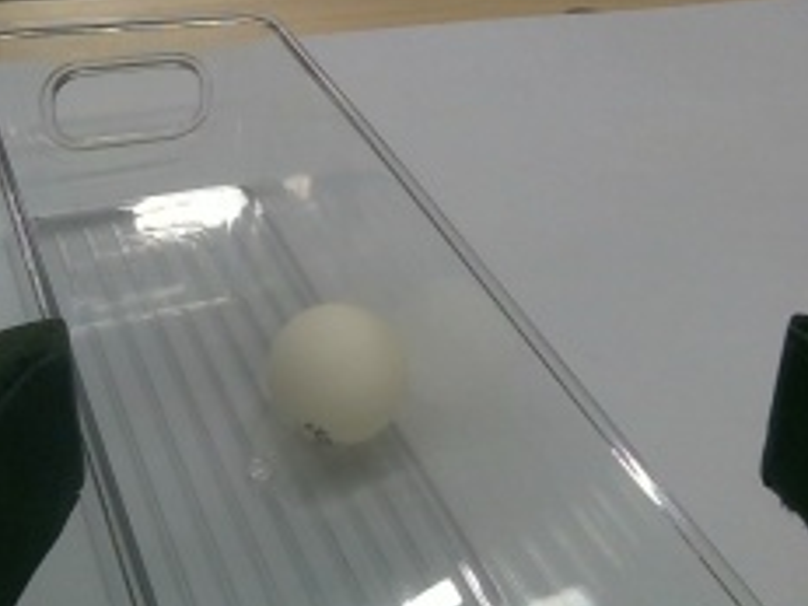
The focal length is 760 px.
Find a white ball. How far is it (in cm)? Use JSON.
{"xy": [337, 369], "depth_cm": 20.5}
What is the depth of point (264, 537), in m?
0.206
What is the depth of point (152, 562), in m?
0.197
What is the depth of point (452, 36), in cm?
42.7
